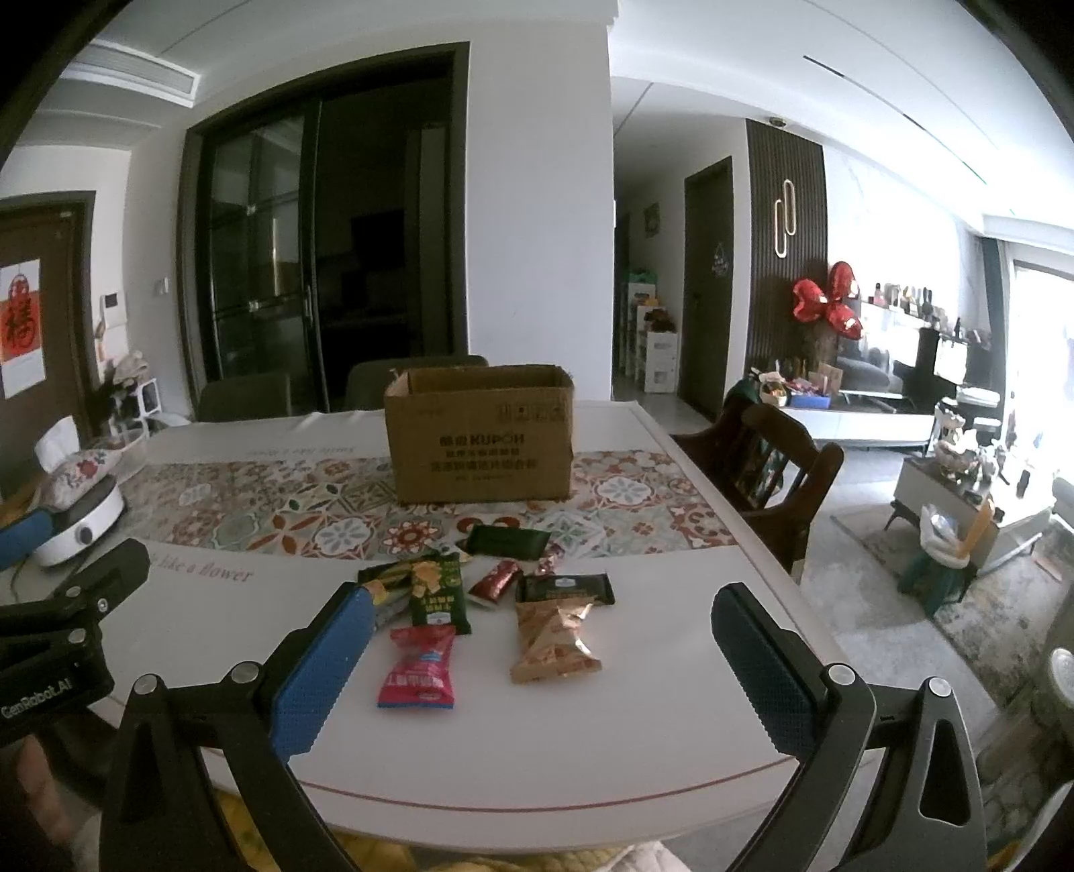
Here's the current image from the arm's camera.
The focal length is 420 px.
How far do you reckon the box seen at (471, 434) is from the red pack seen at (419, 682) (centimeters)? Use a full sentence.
The vector from the box seen at (471, 434) to the red pack seen at (419, 682) has a length of 30 centimeters.

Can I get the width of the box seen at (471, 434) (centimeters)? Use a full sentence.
The box seen at (471, 434) is roughly 23 centimeters across.

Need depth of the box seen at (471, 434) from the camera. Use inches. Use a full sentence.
From the lens, the box seen at (471, 434) is about 19 inches away.

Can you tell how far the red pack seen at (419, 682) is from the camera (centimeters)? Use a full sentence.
Measured from the camera, the red pack seen at (419, 682) is 26 centimeters away.

